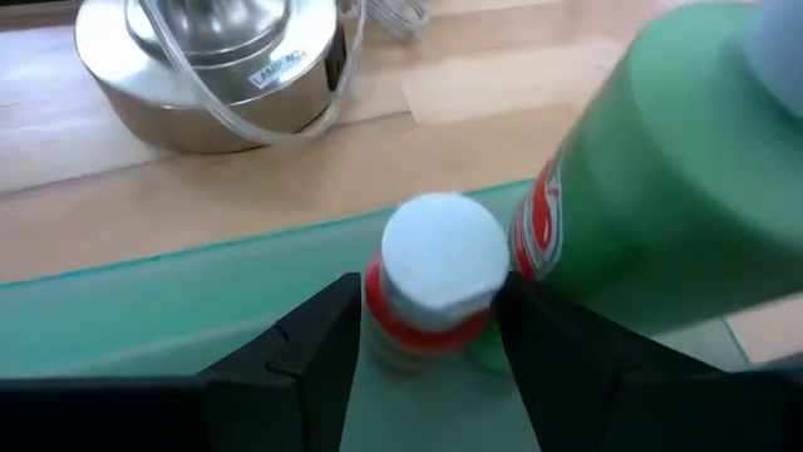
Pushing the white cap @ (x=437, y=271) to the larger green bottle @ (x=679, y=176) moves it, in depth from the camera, closer
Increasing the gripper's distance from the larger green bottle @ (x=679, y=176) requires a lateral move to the left.
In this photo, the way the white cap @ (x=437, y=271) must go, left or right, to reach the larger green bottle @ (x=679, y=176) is right.
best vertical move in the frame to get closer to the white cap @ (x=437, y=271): up
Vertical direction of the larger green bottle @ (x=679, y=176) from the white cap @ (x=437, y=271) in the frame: up
